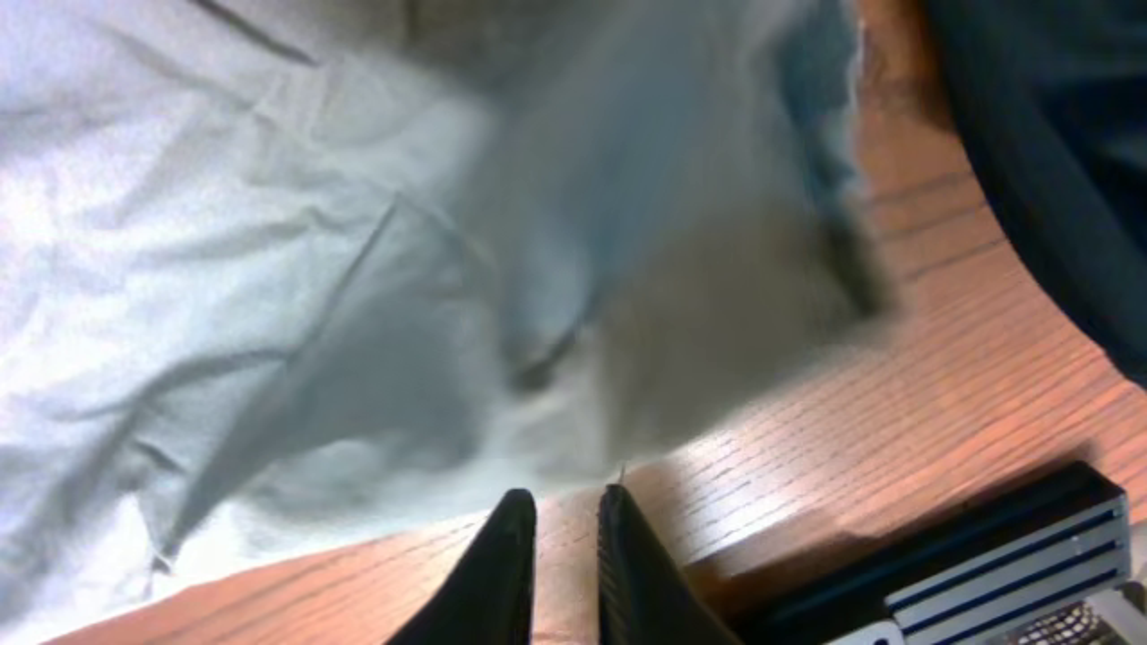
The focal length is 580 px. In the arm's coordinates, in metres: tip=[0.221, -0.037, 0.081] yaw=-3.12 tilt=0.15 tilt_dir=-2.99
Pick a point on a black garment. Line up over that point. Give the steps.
Black garment: at (1042, 56)
Where the gripper would land: (523, 310)
Error right in the image ≈ 0.142 m
Error up in the image ≈ 0.074 m
Image right, in the arm's axes = (cos(yaw), sin(yaw)) = (cos(-3.12), sin(-3.12)) = (-1.000, -0.022)
Image up, in the arm's axes = (-sin(yaw), cos(yaw)) = (0.022, -1.000)
Move = error right × image right + error up × image up = 0.142 × (-1.000, -0.022) + 0.074 × (0.022, -1.000) = (-0.140, -0.077) m
New position = tip + move = (0.221, -0.037) + (-0.140, -0.077) = (0.081, -0.114) m
Length of the move = √((-0.140)² + (-0.077)²) = 0.160 m
Lined up already (within 0.02 m)? 0.160 ≥ 0.02, so no
